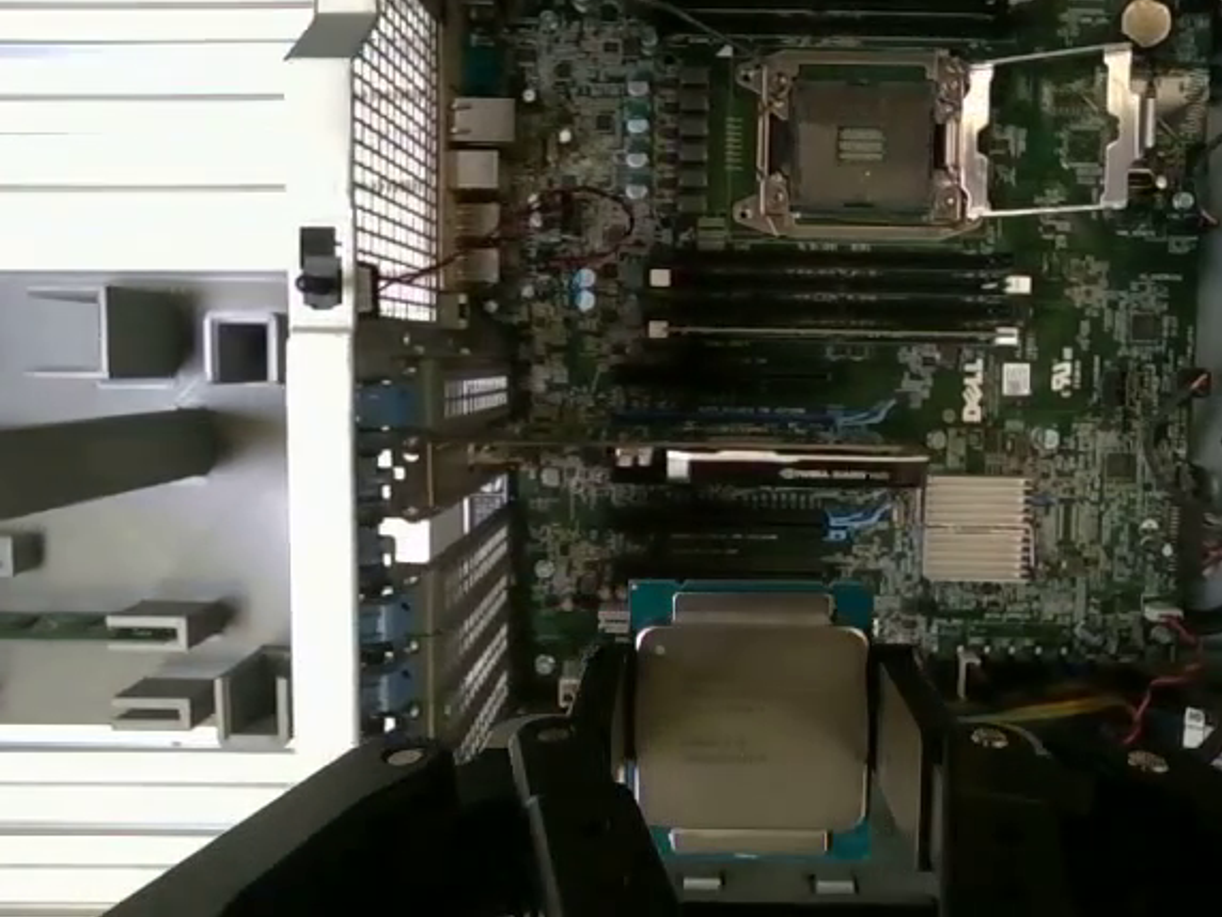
Which way should the camera turn, right or left, for the finned silver heatsink to leave the frame before whatever is at the centre of the current view does?
Left.

Splitting the photo down the middle, which half would be wrong to throw away if the finned silver heatsink is needed, right or left?
Right.

